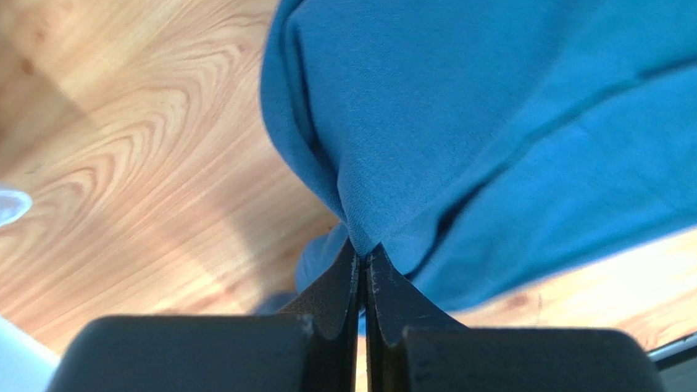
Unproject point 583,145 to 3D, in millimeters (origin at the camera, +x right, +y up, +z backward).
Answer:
(150, 32, -247)

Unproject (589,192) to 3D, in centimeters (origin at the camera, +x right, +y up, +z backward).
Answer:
(16.2, 0.2, -26.1)

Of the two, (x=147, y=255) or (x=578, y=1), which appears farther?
(x=147, y=255)

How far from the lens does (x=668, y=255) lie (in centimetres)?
28.8

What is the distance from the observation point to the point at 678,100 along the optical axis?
0.764 feet

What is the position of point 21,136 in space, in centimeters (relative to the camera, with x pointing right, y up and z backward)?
(-20.4, 3.8, -25.6)

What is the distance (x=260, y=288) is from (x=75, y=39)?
0.197m

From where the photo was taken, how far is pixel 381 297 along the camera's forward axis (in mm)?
86

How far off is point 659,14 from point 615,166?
9.1 cm

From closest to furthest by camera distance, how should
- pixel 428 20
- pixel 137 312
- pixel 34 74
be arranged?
pixel 428 20 < pixel 34 74 < pixel 137 312

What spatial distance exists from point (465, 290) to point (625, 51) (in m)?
0.181

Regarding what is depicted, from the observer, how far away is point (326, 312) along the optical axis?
0.078m

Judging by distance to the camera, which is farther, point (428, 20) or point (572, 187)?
point (572, 187)

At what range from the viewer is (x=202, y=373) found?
0.032 meters

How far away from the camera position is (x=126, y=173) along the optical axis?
0.266 metres

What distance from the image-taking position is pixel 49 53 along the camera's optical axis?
23.4 cm

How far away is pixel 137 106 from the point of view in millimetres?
246

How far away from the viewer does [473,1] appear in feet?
0.663

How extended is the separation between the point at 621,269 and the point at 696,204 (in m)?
0.067

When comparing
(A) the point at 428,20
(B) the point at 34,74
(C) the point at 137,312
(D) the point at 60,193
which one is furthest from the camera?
(C) the point at 137,312

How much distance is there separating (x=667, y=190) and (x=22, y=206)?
379mm

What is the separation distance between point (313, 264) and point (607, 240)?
0.688 ft
